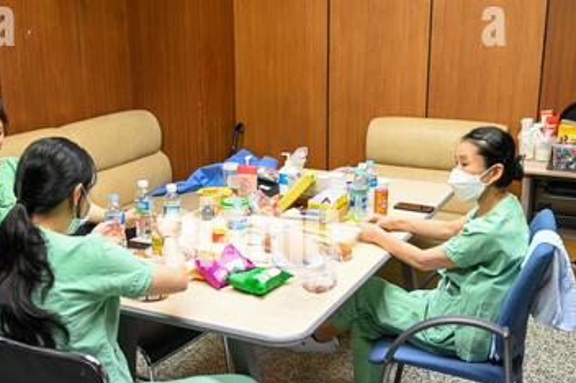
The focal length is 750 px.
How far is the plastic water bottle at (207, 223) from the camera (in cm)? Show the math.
Edges: (207, 197), (206, 244)
Real size across the view: about 17.8 cm
Size in the image = sqrt((207 - 206)^2 + (244 - 197)^2) = 47 px
Distance = focal length * real size / size in the image = 750 * 17.8 / 47 = 284.0 cm
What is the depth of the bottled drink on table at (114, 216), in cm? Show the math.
Edges: (114, 193), (118, 244)
Real size across the view: about 17.8 cm
Size in the image = sqrt((118 - 114)^2 + (244 - 193)^2) = 51 px
Distance = focal length * real size / size in the image = 750 * 17.8 / 51 = 261.8 cm
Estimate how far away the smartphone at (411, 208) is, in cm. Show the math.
Edges: (394, 205), (434, 210)
Real size across the view: about 16.1 cm
Size in the image = sqrt((434 - 394)^2 + (210 - 205)^2) = 40 px
Distance = focal length * real size / size in the image = 750 * 16.1 / 40 = 301.9 cm
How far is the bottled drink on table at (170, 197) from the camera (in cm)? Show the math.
Edges: (172, 182), (171, 215)
Real size across the view: about 11.9 cm
Size in the image = sqrt((172 - 171)^2 + (215 - 182)^2) = 33 px
Distance = focal length * real size / size in the image = 750 * 11.9 / 33 = 270.5 cm
